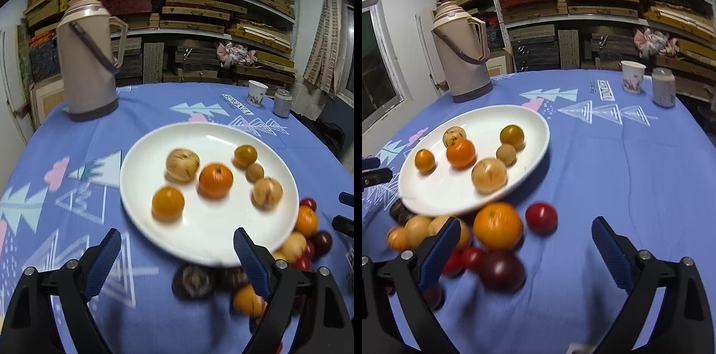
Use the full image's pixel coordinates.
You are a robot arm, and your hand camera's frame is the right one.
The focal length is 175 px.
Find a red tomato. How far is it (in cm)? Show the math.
Pixel: (540, 214)
Edges: (525, 219), (558, 219)
Size in pixels = 558 - 525 = 33 px
Actual size ~ 3.1 cm
Distance from the camera = focal length * actual size / size in pixels = 175 * 3.1 / 33 = 16.4 cm
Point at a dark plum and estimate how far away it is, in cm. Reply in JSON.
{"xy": [502, 270], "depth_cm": 12.0}
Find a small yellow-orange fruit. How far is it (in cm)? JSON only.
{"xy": [424, 161], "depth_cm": 25.2}
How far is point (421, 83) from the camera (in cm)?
122.5
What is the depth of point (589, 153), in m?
0.243
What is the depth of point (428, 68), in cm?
123.0
